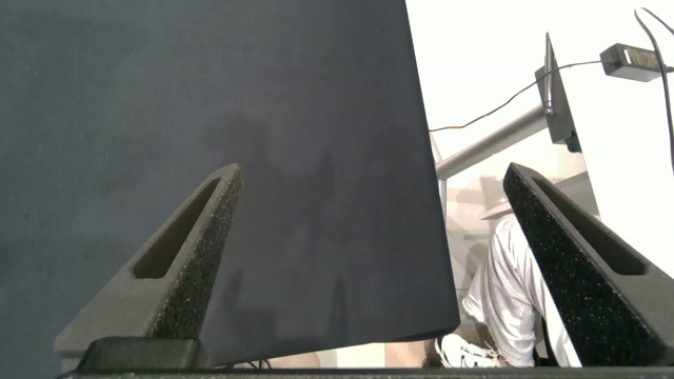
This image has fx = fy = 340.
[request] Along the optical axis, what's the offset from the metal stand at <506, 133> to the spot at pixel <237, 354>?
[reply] Looks like -52.8 cm.
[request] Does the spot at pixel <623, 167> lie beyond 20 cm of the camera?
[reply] Yes
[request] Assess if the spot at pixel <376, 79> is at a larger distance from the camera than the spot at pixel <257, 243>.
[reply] Yes
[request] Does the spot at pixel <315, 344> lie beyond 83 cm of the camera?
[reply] No
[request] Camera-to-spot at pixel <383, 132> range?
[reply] Looks like 42.4 cm.
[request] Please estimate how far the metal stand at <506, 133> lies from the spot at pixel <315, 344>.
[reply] Roughly 72.5 cm in a straight line.
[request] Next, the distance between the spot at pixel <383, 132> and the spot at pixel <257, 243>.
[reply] The distance is about 20.2 cm.
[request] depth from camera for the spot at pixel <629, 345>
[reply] Depth: 6.9 cm.
